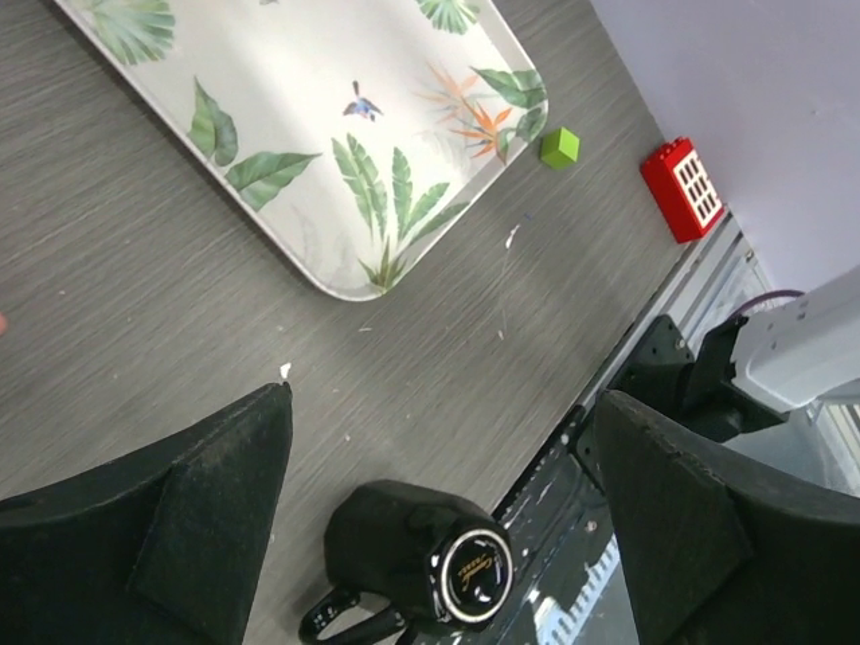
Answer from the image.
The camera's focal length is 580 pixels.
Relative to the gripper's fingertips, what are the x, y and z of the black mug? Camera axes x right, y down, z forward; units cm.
(-1.5, 10.0, 15.9)
